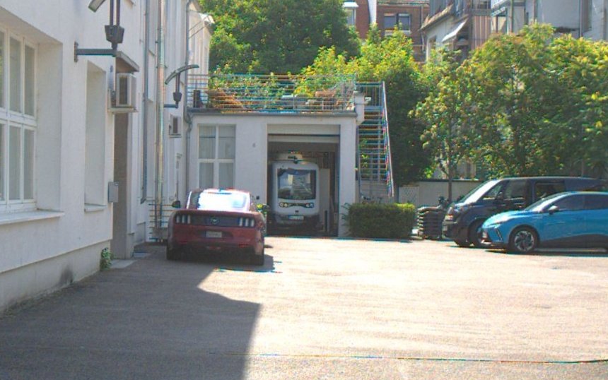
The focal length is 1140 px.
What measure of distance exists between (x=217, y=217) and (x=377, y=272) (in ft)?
10.5

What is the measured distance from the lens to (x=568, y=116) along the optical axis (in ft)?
143

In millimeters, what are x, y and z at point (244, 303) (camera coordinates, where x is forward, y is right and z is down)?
(13821, -727, 1309)

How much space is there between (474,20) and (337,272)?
46.2 metres

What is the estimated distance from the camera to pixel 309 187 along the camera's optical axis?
134ft

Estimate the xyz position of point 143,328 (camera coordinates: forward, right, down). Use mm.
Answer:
(11101, -1565, 1290)

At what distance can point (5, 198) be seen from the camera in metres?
12.9

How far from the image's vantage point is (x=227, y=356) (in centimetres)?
945

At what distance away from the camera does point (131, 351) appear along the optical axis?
9.58 meters

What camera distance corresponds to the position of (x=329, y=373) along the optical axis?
8893mm

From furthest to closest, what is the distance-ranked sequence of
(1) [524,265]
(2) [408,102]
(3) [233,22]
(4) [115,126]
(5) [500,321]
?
(3) [233,22] → (2) [408,102] → (1) [524,265] → (4) [115,126] → (5) [500,321]

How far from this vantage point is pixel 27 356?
9275 mm

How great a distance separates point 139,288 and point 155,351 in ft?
18.6

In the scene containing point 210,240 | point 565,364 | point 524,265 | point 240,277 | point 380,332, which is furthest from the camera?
point 524,265

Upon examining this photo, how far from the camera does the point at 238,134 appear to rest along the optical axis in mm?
38463

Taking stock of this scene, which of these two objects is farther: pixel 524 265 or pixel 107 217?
pixel 524 265

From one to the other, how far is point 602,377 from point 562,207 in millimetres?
20925

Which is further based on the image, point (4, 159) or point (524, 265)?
point (524, 265)

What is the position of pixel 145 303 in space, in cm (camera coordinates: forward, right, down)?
(1337, -186, 128)

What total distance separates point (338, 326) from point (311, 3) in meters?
59.2

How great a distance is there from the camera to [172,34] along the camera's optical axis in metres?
35.1

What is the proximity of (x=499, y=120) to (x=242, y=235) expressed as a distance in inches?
1100
